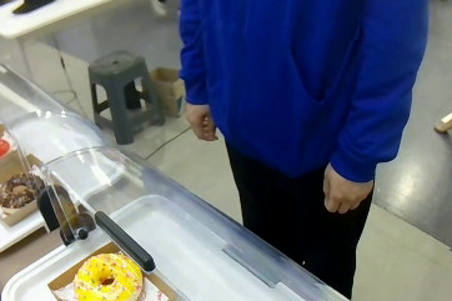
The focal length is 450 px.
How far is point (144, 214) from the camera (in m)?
0.570
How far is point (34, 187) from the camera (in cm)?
73.8
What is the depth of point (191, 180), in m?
2.231
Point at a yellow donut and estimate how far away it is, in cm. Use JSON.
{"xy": [109, 281], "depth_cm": 60.8}
